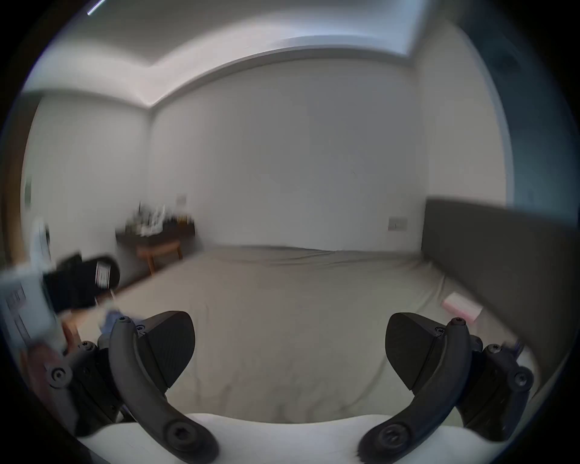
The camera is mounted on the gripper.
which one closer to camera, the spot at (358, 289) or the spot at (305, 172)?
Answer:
The spot at (358, 289)
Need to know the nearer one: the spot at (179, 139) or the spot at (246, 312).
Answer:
The spot at (246, 312)
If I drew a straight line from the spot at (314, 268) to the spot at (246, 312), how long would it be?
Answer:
19.8 inches
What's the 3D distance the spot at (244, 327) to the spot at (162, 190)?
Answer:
81.0 inches
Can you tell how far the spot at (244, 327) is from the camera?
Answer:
23.7 inches
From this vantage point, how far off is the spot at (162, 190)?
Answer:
69.1 inches
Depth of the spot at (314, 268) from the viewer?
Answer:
40.9 inches
